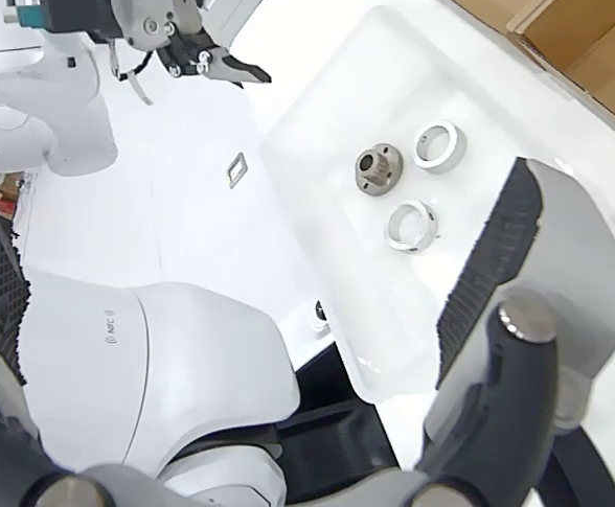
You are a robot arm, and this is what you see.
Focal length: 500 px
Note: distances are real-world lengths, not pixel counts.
The estimated distance from the spot at (108, 269) to the spot at (176, 300) is 249.3 cm.
Looking through the camera, the spot at (509, 17) is about 45.3 cm away.
The 3D distance between the spot at (509, 17) and the spot at (290, 70) comes to 36.0 cm.
Straight-line distance, the spot at (332, 151) to the spot at (240, 308): 22.5 cm.
In this image, the depth of the spot at (240, 308) is roughly 63.3 cm.
Comparing how far the spot at (332, 151) and the spot at (158, 366) are from the camera, the farther is the spot at (332, 151).
